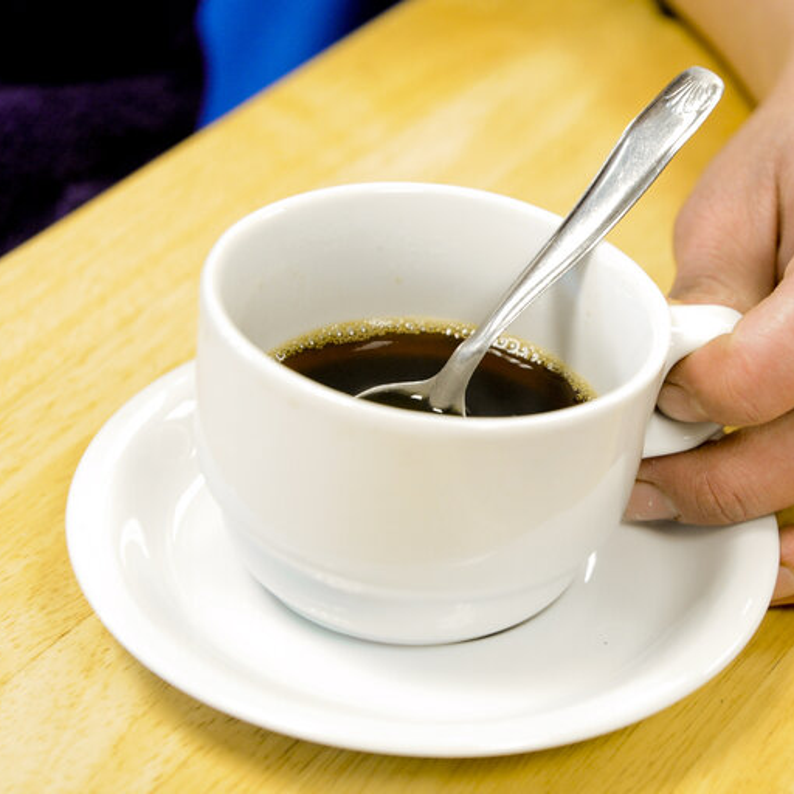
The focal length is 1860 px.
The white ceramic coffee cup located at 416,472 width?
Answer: 8.2 centimeters
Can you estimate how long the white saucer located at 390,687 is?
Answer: 12.4 centimeters
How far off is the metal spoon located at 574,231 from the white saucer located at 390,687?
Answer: 9.5 centimeters
